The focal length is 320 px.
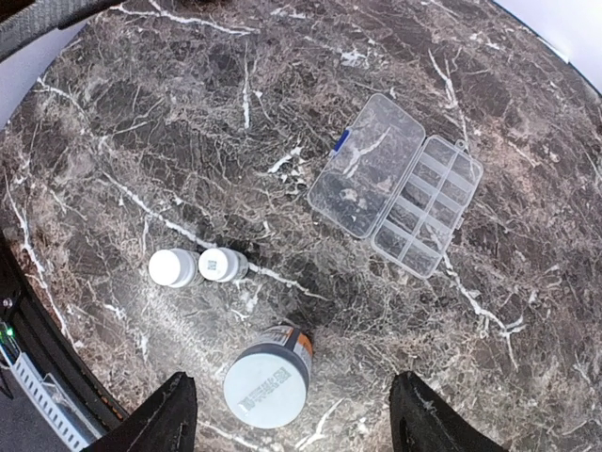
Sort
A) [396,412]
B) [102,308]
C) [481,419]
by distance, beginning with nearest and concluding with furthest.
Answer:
[396,412] → [481,419] → [102,308]

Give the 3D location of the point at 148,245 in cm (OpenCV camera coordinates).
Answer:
(-14.7, 1.9, 30.7)

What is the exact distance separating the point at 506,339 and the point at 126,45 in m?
0.579

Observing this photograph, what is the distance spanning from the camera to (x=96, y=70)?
0.353 m

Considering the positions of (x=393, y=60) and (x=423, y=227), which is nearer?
(x=423, y=227)

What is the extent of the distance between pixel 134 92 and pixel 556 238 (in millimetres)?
518

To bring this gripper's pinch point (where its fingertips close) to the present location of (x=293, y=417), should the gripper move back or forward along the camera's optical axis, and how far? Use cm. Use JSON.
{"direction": "forward", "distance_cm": 7.7}

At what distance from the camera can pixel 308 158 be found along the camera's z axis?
12.06 inches

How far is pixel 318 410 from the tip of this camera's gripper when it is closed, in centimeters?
21.5

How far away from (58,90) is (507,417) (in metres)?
0.703

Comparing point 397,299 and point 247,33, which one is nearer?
point 397,299

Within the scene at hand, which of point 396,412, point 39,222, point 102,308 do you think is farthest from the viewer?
point 39,222

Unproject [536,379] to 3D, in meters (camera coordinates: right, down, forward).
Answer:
(0.263, 0.163, 0.251)

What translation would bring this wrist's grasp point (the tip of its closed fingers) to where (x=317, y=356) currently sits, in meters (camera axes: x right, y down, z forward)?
(0.023, 0.066, 0.184)

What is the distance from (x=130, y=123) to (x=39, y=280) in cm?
22.5

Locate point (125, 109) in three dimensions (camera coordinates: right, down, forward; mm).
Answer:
(-200, -141, 336)

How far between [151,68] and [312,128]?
0.723 feet

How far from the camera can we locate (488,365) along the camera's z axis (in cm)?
26.1

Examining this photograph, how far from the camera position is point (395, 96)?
309 mm

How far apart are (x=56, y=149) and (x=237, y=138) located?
255 millimetres

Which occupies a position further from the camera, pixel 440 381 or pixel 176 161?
pixel 176 161

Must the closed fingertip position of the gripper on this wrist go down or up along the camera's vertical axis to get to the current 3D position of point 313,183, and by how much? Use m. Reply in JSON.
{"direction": "up", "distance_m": 0.093}

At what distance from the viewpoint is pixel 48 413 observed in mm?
284

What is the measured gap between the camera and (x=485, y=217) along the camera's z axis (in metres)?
0.283

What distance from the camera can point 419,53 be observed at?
12.41 inches

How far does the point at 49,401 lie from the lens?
286 millimetres

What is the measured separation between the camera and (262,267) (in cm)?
29.4
